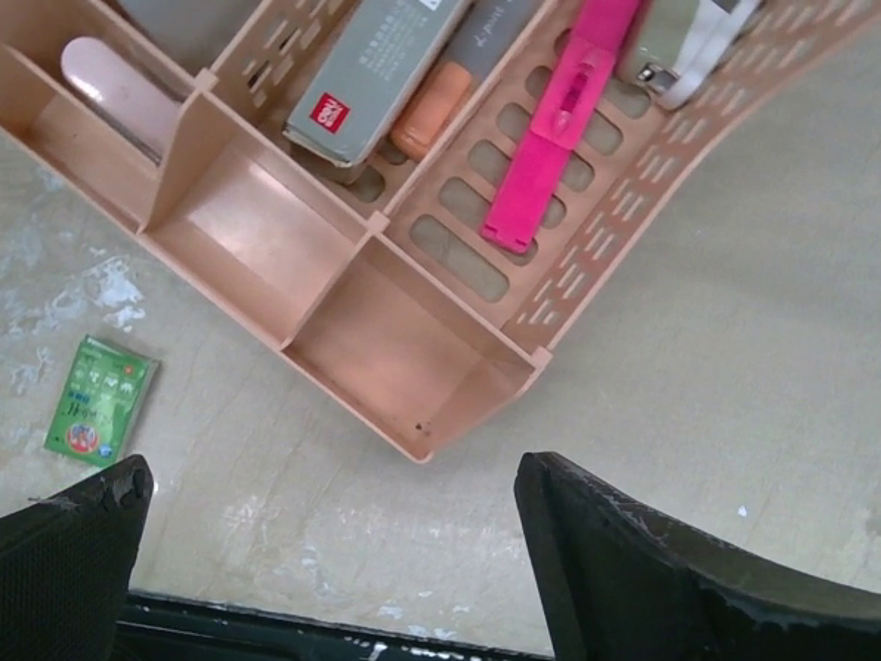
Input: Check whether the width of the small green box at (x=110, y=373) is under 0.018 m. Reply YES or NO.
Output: NO
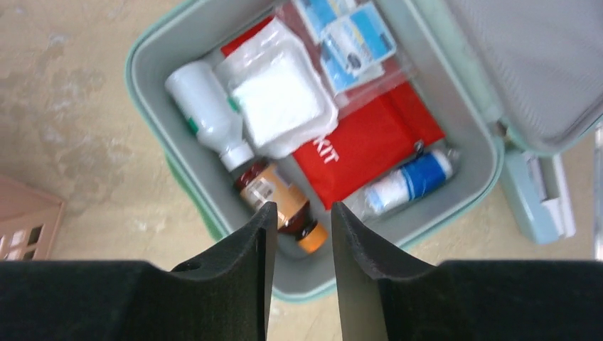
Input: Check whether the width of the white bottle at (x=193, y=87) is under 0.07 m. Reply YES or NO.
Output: YES
